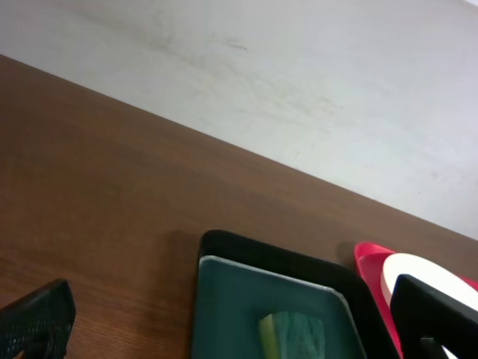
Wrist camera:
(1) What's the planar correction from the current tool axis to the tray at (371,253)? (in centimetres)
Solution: Right 19.9 cm; down 22.9 cm
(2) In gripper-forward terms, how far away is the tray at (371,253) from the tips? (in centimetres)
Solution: Around 30.5 cm
